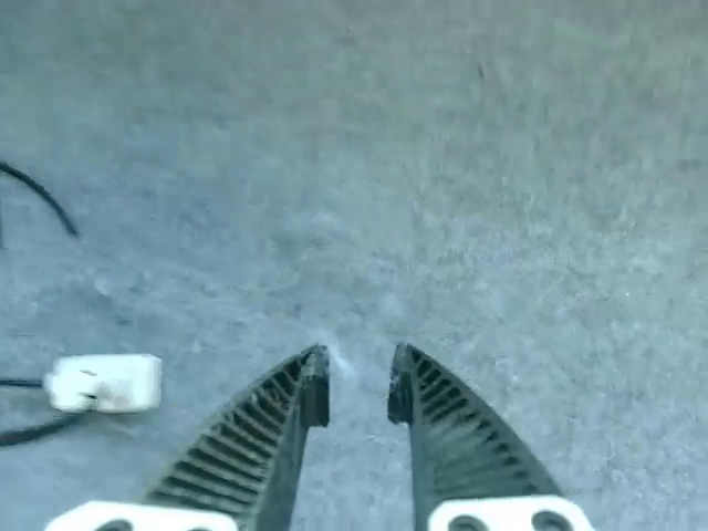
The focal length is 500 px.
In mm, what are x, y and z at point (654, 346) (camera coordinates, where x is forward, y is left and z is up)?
(277, -159, -45)

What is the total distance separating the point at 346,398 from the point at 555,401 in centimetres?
11.5

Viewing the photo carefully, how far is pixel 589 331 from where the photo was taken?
0.280m

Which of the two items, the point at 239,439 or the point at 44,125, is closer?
the point at 239,439

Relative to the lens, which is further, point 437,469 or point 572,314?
point 572,314

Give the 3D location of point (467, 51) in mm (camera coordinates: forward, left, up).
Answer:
(318, -63, 136)

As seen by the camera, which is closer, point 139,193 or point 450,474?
point 450,474

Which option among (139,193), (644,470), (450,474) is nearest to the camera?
(450,474)

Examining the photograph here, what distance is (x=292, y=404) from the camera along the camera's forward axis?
0.106m

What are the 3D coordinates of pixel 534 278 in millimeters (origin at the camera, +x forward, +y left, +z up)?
(287, -96, -7)

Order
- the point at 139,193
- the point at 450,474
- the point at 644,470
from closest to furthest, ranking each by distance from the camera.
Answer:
the point at 450,474, the point at 644,470, the point at 139,193

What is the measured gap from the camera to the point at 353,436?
0.910ft

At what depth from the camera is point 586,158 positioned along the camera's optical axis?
0.299 m

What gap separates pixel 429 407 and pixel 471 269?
19.5cm

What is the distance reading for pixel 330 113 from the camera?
31.4cm

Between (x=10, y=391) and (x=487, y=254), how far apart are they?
290 millimetres

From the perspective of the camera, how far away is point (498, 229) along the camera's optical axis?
0.963ft

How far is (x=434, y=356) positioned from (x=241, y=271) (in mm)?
123

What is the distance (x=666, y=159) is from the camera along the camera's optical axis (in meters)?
0.297

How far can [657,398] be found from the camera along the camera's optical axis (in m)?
0.272

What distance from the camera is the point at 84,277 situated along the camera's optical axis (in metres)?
0.302

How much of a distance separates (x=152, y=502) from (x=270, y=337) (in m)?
0.212

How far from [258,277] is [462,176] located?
0.137m
